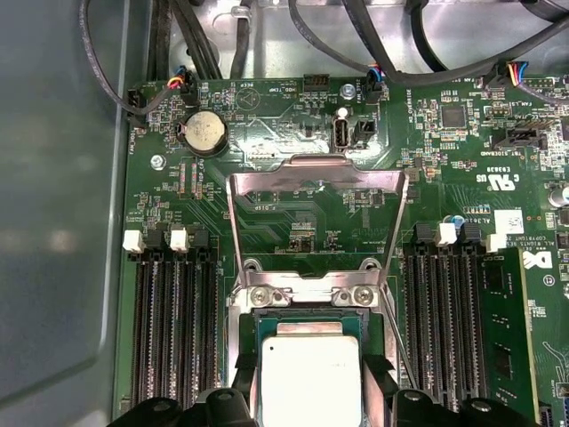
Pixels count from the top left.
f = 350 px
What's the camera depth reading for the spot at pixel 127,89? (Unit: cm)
Approximately 17.6 centimetres.
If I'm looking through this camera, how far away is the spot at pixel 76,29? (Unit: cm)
Approximately 14.0 centimetres.
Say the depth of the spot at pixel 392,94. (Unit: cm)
Approximately 17.6 centimetres.
